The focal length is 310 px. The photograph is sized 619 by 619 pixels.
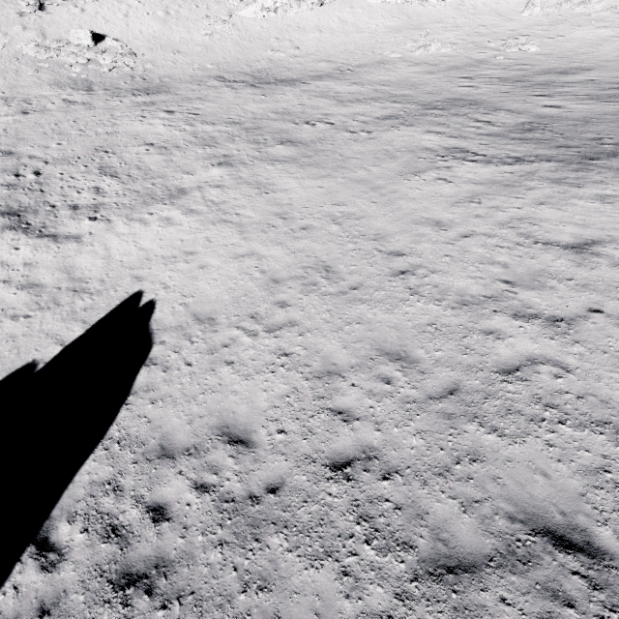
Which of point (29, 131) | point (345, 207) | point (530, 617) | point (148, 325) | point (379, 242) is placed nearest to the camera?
point (530, 617)

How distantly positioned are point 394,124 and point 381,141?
8.90ft

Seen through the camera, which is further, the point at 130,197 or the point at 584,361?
the point at 130,197

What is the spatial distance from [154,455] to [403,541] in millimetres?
5392

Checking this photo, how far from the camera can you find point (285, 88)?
26.2 m

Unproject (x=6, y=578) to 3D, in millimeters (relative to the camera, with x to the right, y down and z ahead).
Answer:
(-5553, 4933, 5668)

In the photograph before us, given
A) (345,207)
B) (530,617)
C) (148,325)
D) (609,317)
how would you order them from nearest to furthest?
(530,617), (609,317), (148,325), (345,207)

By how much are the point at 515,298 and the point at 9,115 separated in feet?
114

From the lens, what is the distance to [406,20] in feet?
117

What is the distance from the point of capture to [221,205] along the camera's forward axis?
14.2 meters

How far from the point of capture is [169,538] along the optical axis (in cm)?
575

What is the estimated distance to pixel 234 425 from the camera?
715 centimetres

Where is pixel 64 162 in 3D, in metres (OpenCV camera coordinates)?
(-14.06, -8.40, 17.75)

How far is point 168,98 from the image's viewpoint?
2536cm

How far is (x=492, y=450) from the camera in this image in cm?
574

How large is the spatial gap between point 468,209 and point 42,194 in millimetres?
20030

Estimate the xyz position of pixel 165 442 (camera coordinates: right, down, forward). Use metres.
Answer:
(-3.30, 3.06, 7.12)

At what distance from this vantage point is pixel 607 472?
5129mm

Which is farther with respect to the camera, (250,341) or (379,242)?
(379,242)

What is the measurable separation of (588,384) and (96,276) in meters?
15.2

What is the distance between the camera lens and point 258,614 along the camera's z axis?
186 inches

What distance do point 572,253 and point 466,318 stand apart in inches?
156

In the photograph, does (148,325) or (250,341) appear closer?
(250,341)
